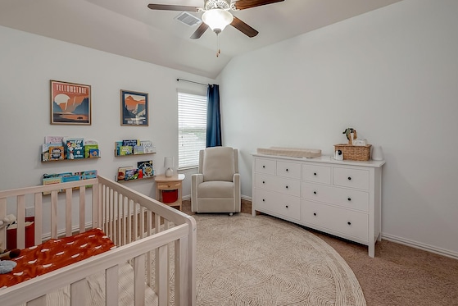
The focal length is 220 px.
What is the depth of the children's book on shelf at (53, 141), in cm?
256.2
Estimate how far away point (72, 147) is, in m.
2.680
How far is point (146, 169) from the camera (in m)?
3.373
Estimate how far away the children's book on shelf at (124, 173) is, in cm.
310.0
